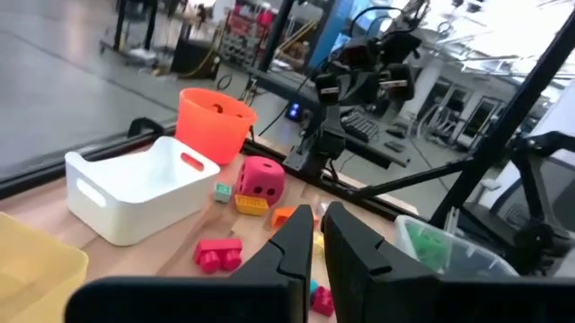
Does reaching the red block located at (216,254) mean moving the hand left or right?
left
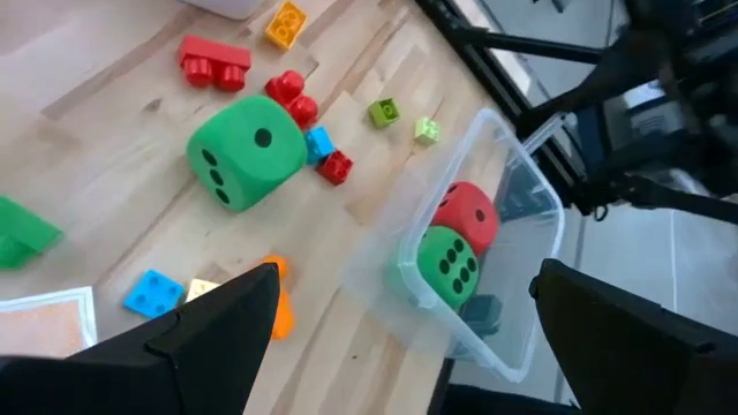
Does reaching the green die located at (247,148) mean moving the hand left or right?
left
